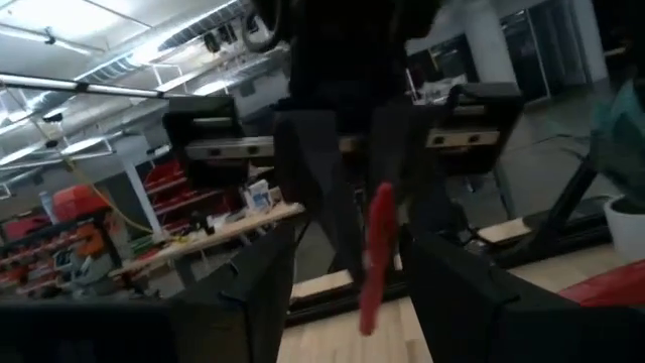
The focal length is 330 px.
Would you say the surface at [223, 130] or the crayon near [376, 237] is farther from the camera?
The surface at [223, 130] is farther.
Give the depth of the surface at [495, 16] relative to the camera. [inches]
The surface at [495, 16] sits about 172.6 in away.
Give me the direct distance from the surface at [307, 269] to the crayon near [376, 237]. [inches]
I'd say 120.3 in.
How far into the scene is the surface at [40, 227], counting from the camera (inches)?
I'd say 93.7 in.
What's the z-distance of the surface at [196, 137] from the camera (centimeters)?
Estimated at 17.3 cm.
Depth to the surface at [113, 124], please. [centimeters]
Approximately 468.9 cm.
